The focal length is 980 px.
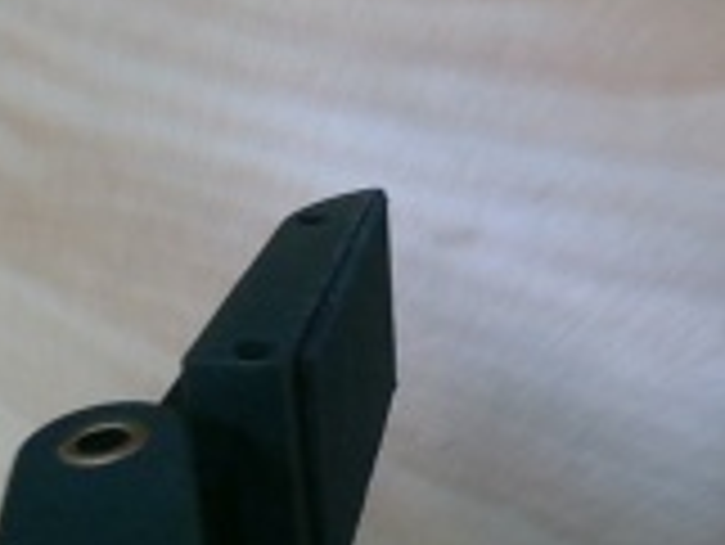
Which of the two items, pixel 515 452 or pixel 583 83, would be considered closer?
pixel 515 452

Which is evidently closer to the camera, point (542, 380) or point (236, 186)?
point (542, 380)

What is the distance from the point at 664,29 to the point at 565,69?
0.017 m

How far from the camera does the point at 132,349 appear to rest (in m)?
0.135

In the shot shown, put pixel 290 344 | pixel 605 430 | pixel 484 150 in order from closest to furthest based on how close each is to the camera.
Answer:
pixel 290 344 < pixel 605 430 < pixel 484 150

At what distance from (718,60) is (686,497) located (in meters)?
0.066

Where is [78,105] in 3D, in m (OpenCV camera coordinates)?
(-0.041, -0.025, 0.155)

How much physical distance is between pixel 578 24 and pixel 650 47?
1.2cm

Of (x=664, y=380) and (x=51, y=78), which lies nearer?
(x=664, y=380)

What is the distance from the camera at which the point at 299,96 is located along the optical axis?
0.148 meters

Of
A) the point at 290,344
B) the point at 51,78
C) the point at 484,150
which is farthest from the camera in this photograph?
the point at 51,78

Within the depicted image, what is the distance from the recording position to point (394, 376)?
0.124 meters

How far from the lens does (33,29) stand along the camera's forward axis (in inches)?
6.46

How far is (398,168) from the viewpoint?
0.139m

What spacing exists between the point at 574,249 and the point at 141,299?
5.8 cm

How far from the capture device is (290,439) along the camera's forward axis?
0.072 m

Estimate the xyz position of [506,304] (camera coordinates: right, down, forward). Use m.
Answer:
(0.019, 0.004, 0.127)

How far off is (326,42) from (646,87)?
0.049 metres

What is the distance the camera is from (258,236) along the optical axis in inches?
5.47

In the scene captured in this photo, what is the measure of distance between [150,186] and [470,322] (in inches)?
2.00

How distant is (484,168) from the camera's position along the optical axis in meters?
0.137

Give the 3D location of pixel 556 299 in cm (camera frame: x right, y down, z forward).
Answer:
(2.5, 0.4, 12.6)

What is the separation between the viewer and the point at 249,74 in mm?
152
